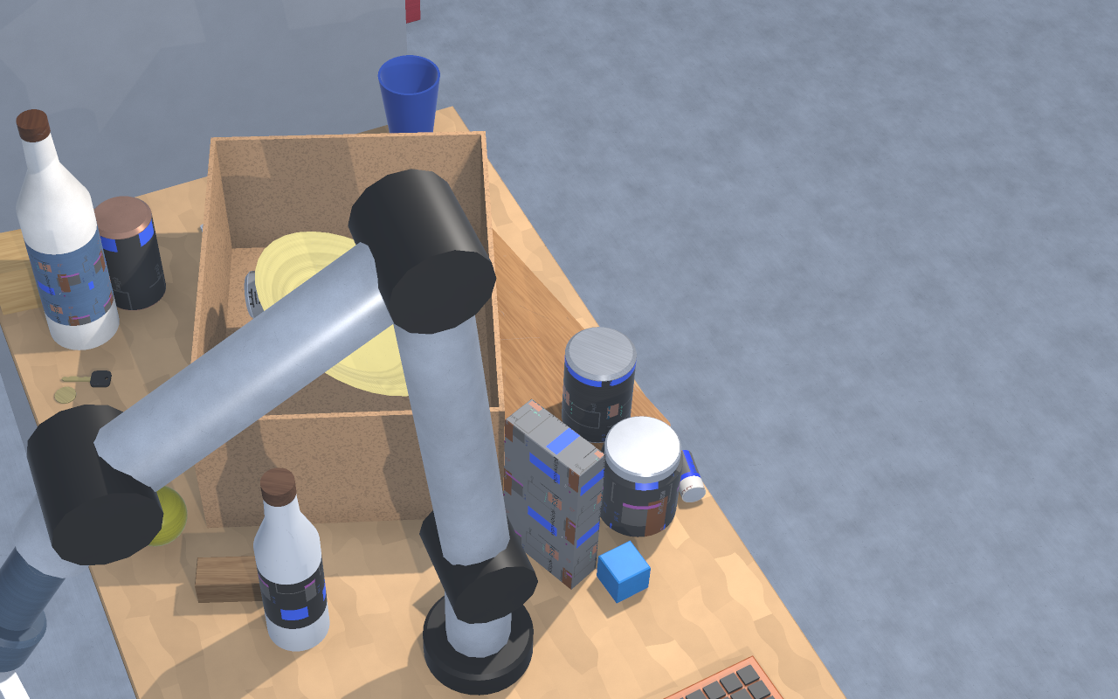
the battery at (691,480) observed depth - 1.76 m
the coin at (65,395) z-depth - 1.84 m
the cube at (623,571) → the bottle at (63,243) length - 0.67 m
